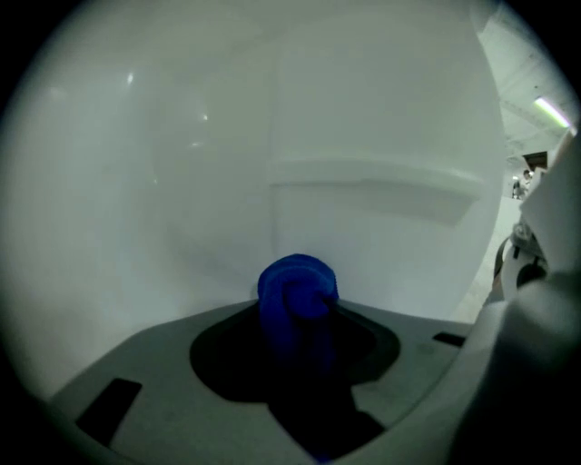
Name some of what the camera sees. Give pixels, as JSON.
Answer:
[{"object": "cloth", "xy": [298, 288]}]

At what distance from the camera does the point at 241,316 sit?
0.210 feet

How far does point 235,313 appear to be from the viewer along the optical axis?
6.4 centimetres
